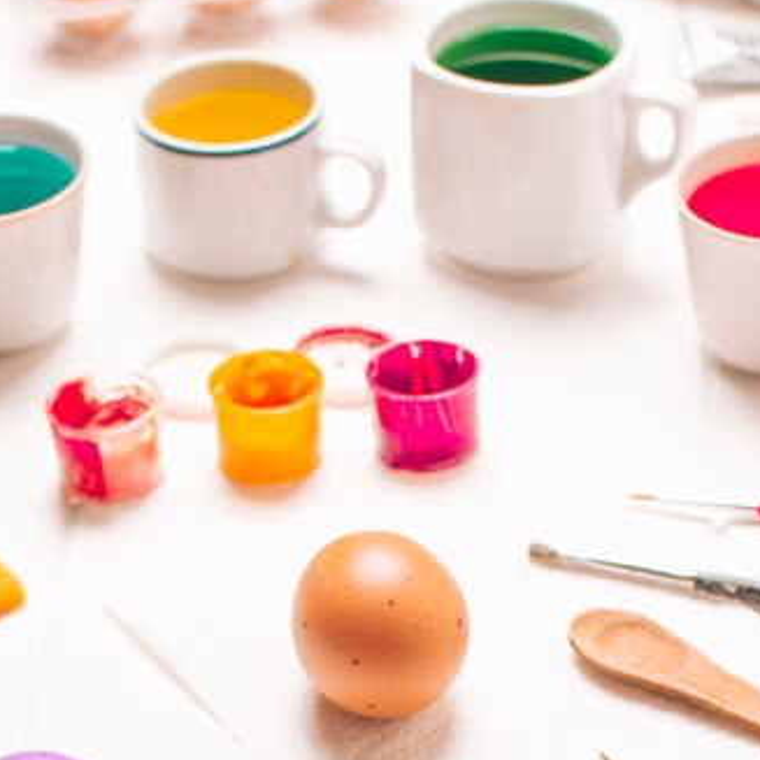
Ignore everything else; how wide is the white ceramic mug near 533,147? Report lengths in cm.
~9.1 cm

In this picture, how far from the camera is the white ceramic mug near 533,147? Report lengths in cm.
~100.4 cm

